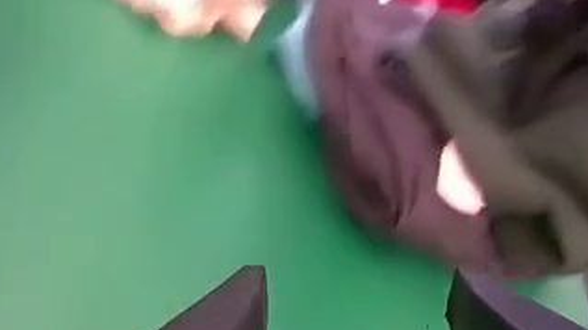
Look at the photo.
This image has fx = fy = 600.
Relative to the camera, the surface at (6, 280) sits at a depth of 25.3 centimeters.
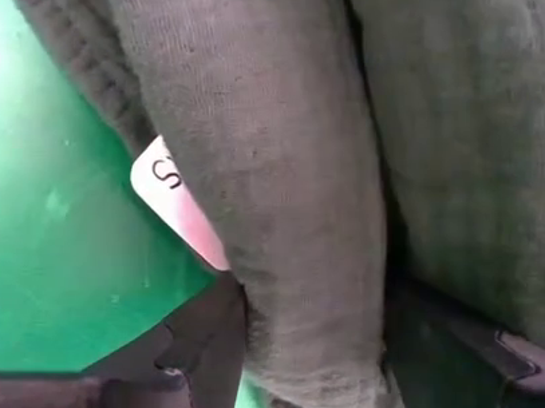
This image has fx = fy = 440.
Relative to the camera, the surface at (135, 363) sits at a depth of 5.9 centimeters.
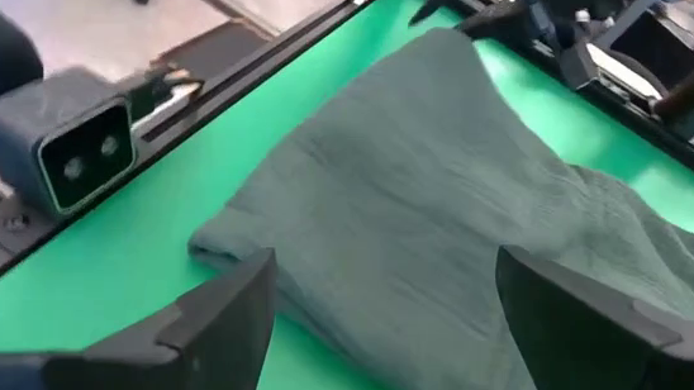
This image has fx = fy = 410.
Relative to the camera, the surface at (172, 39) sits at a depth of 148.4 centimeters.
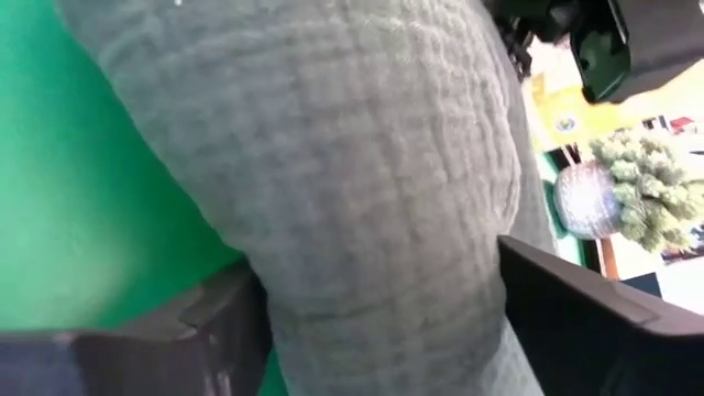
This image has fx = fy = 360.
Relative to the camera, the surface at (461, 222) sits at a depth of 8.3 centimeters.
